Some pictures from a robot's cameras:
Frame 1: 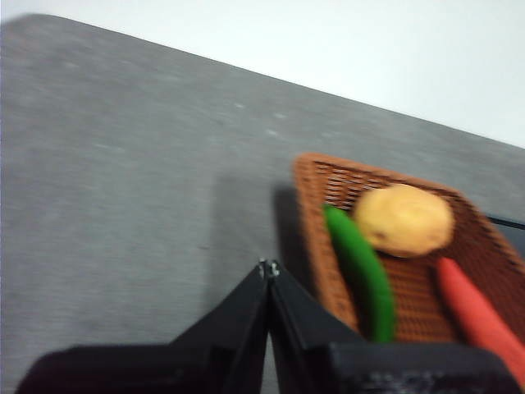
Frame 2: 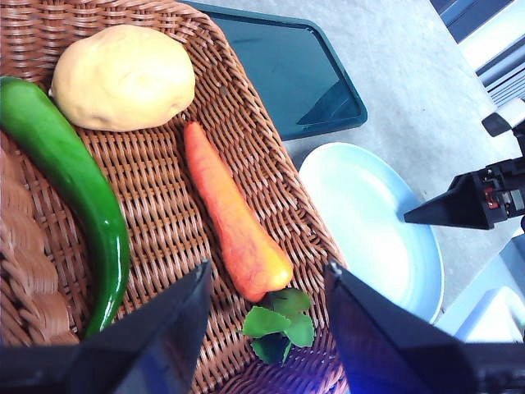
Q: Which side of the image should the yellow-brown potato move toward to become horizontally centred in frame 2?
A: right
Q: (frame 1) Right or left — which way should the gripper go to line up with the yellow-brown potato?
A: right
